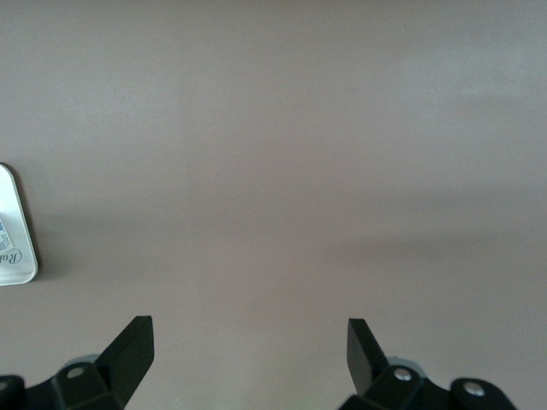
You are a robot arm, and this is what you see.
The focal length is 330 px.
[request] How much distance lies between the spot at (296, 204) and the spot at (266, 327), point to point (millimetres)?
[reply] 241
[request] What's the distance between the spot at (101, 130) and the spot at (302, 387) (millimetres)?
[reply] 599
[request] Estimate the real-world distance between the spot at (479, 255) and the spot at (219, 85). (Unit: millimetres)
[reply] 536
